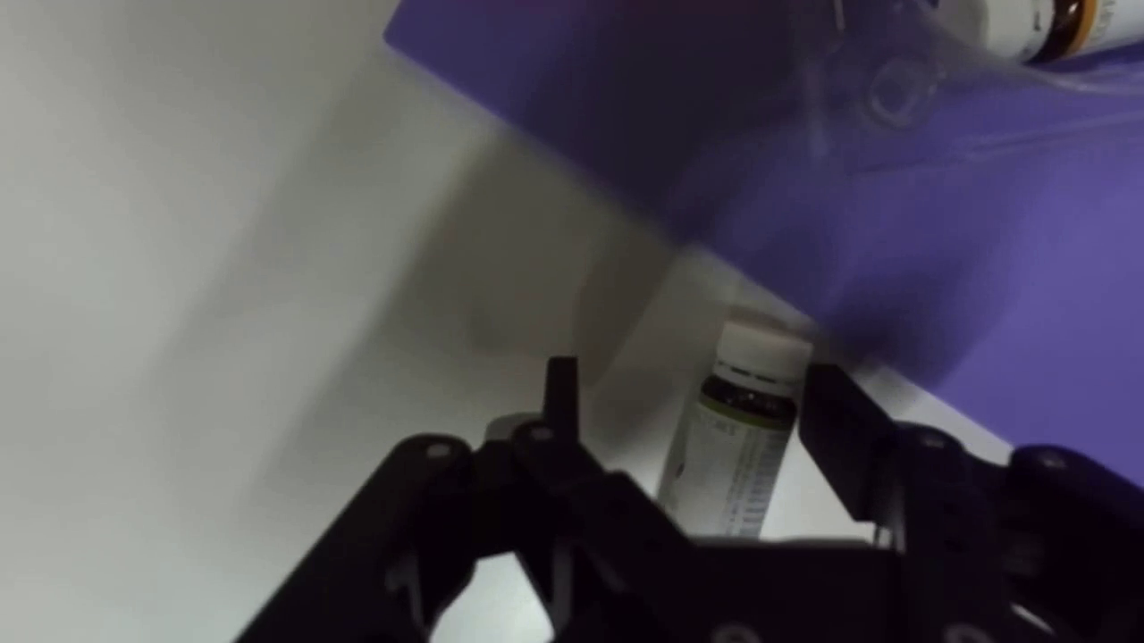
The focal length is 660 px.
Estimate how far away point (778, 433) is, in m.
0.16
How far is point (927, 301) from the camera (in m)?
0.17
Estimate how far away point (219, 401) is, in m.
0.18
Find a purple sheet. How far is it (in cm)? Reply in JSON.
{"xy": [1046, 304], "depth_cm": 17.5}
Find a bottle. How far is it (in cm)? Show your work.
Location: (735, 456)
Endpoints: (684, 414), (786, 446)
Apparent size = sqrt((786 - 684)^2 + (446 - 414)^2) = 107 px
Actual size ≈ 2.7 cm
Depth = focal length * actual size / apparent size = 660 * 2.7 / 107 = 16.7 cm
